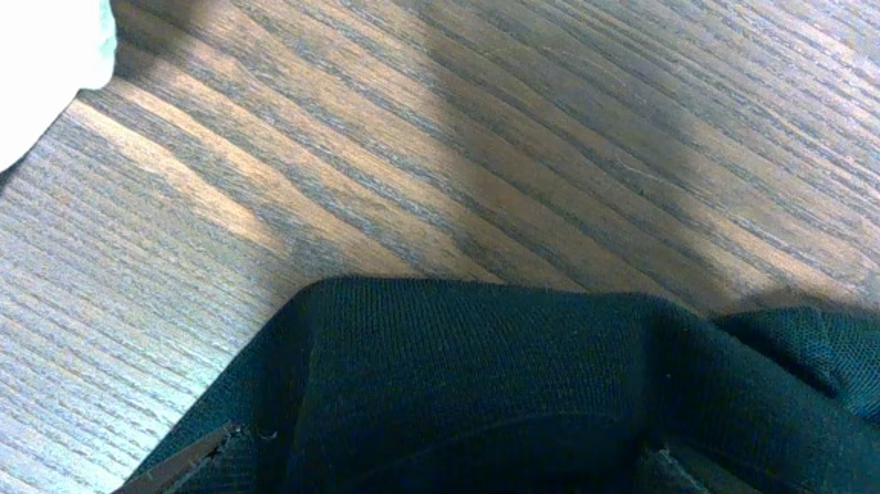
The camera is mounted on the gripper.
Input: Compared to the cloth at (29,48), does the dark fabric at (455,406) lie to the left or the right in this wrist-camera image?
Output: right
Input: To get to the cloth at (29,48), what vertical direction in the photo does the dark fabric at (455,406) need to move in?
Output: up
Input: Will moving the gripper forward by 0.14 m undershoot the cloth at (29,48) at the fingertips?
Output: No
